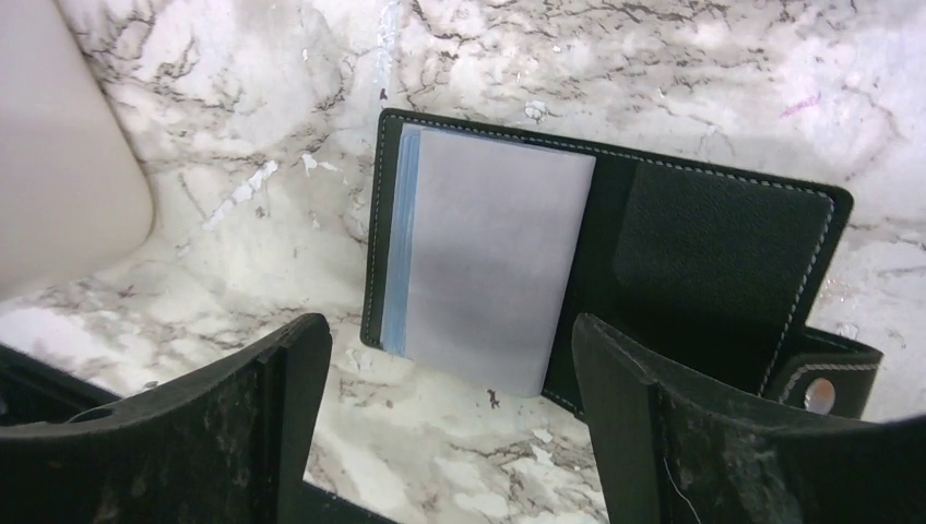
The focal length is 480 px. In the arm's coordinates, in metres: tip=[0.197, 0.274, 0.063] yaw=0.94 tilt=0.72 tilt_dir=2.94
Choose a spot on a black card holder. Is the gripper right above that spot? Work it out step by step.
Black card holder: pixel (705, 245)
Where the gripper would land: (484, 294)
Error right in the image: about 0.075 m
Error up in the image: about 0.023 m
Image right, in the arm's axes = (cos(yaw), sin(yaw)) = (cos(0.94), sin(0.94)) = (0.590, 0.808)
Image up, in the arm's axes = (-sin(yaw), cos(yaw)) = (-0.808, 0.590)
Move = error right * image right + error up * image up = 0.075 * (0.590, 0.808) + 0.023 * (-0.808, 0.590) = (0.026, 0.074) m
Goal = tip + move = (0.197, 0.274) + (0.026, 0.074) = (0.223, 0.348) m
Distance to move = sqrt(0.026^2 + 0.074^2) = 0.078 m
Lined up (within 0.02 m)? 0.078 >= 0.02, so no
